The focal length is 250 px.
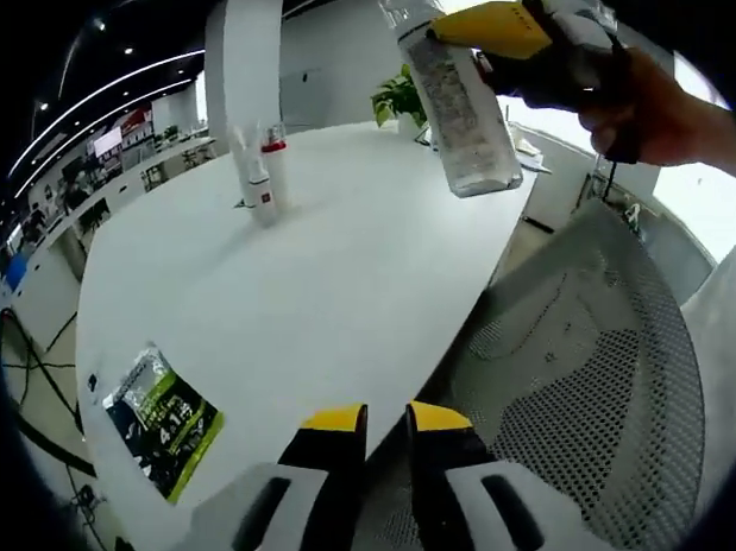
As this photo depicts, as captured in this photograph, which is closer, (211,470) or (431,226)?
(211,470)

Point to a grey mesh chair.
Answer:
(574, 392)

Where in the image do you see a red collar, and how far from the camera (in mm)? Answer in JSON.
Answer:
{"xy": [274, 146], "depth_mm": 347}

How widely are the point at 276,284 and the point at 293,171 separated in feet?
1.453

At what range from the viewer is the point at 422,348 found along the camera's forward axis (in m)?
0.224

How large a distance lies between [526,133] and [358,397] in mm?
2497

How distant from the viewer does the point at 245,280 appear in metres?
0.290

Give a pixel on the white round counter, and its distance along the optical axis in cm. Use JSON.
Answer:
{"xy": [325, 285], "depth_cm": 28.5}

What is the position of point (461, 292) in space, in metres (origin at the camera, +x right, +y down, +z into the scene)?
(0.110, 0.020, 0.280)

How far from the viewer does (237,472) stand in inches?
5.05

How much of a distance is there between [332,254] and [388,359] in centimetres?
16.7

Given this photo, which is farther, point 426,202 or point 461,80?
point 426,202

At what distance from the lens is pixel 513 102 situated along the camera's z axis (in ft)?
5.265

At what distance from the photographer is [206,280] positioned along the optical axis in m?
0.289

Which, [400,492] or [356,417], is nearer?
[356,417]

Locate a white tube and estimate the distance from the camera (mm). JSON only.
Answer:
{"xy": [247, 171], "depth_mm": 339}

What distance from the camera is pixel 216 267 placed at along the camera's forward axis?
30.9 cm

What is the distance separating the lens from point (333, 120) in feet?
8.950

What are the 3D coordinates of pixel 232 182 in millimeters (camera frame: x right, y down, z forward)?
(-374, -259, 584)

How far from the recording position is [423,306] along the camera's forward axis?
26.3 cm

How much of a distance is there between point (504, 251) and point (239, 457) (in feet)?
1.424
